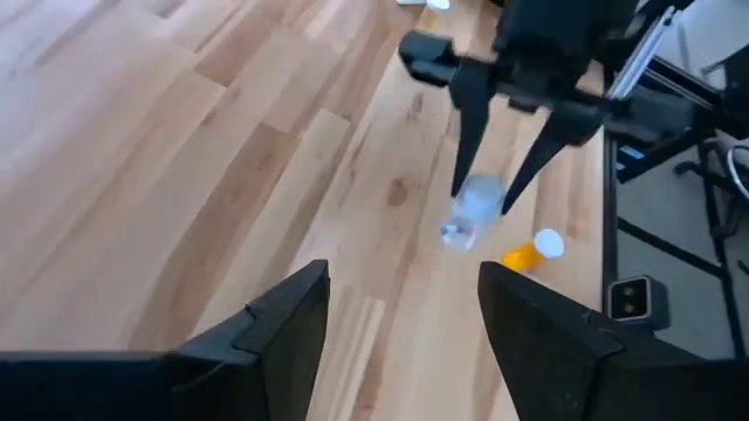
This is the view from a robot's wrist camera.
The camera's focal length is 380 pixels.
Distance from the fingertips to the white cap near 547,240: 27.2 cm.
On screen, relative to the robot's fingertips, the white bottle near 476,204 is higher.
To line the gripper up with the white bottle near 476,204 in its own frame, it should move 6.7 cm right and 3.9 cm down.
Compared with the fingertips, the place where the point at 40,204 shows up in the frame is higher.
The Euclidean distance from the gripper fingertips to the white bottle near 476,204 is 20.1 cm.
